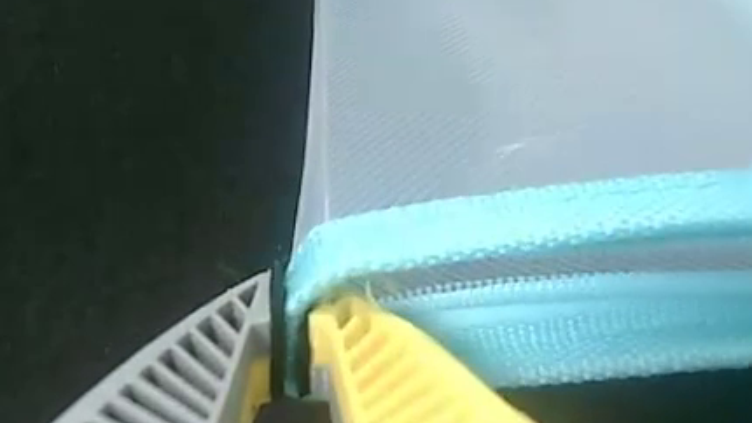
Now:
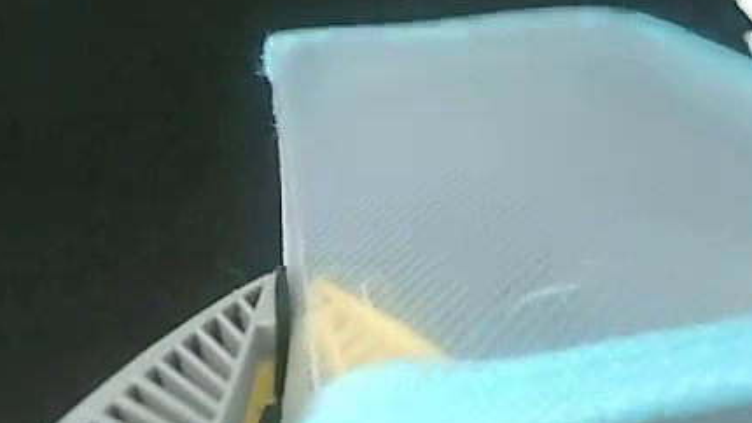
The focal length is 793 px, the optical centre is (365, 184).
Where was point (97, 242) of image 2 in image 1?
[130, 252]
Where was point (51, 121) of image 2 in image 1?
[103, 126]
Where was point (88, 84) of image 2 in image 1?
[150, 94]
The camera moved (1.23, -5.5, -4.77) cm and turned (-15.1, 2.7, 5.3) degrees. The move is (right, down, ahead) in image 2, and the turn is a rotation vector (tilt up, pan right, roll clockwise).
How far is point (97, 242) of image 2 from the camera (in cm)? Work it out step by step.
In image 1: (130, 252)
Lens distortion: small
Without the rotation = (130, 252) rotated by (15.1, -2.7, -5.3) degrees = (84, 65)
Shift in y = 65 − 242 = -177 px
Pixels from centre = 65 − 184 = -119 px
Depth = (focal length × move down − pixels from centre × move ahead) / shift = (793 × (-5.5) − (-119) × (-4.77)) / (-177) = (-4361.5 − 567.63) / (-177) = -4929.13 / (-177) = 27.8 cm
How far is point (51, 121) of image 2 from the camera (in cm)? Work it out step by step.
In image 1: (103, 126)
Lens distortion: small
Without the rotation = (103, 126) rotated by (15.1, -2.7, -5.3) degrees = (31, -67)
Shift in y = -67 − 121 = -188 px
Pixels from centre = -67 − 184 = -251 px
Depth = (focal length × move down − pixels from centre × move ahead) / shift = (793 × (-5.5) − (-251) × (-4.77)) / (-188) = (-4361.5 − 1197.27) / (-188) = -5558.77 / (-188) = 29.6 cm
